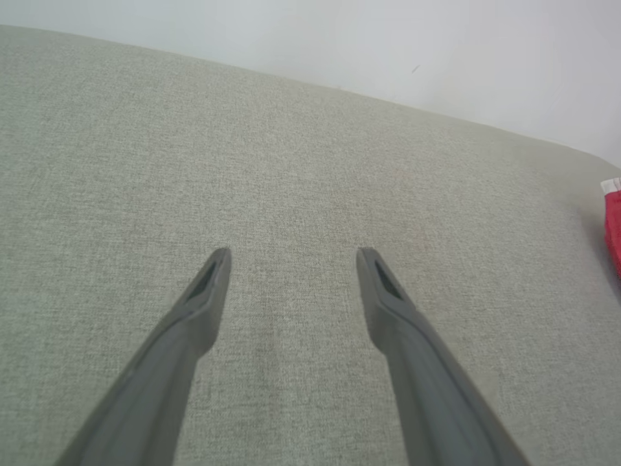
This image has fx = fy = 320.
<question>If I'm looking through this camera, how far away is the spot at pixel 512,370, in cm?</question>
<answer>20.0 cm</answer>
<question>Find the distance between the spot at pixel 166,136 and the camera. In cm, please.</question>
<answer>21.9 cm</answer>
<question>The spot at pixel 375,272 and the spot at pixel 461,194: how much farther off is the second one, in cm?</question>
<answer>19.7 cm</answer>
